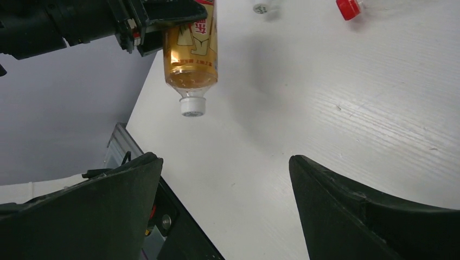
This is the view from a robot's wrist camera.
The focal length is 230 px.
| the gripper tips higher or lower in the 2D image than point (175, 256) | Higher. |
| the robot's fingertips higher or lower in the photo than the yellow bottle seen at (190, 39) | Lower. |
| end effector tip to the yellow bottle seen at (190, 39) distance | 0.168 m. |
